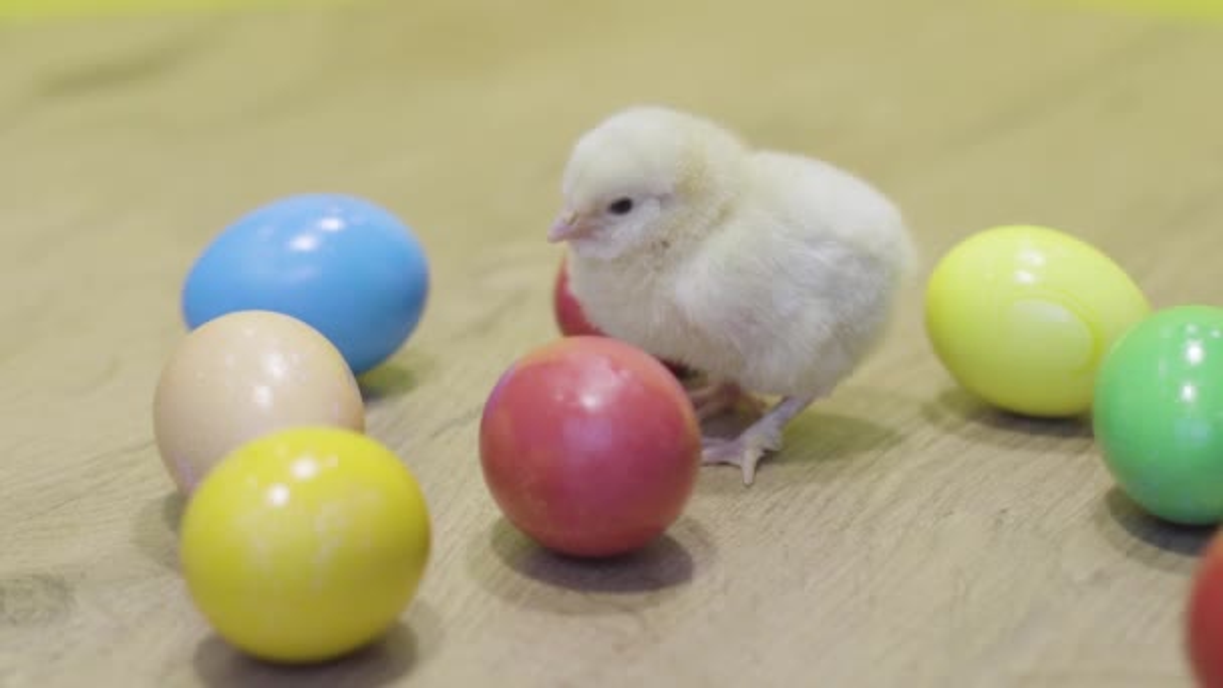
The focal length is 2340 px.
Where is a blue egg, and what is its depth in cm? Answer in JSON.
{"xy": [318, 272], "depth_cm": 54.7}
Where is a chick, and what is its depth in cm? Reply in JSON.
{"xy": [729, 264], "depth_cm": 51.1}
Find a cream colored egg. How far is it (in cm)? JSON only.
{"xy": [248, 389], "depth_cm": 47.2}
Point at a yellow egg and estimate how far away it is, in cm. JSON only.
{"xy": [304, 544], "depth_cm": 42.2}
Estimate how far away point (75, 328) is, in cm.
61.7
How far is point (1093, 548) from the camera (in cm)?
48.3
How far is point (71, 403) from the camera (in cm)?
56.4
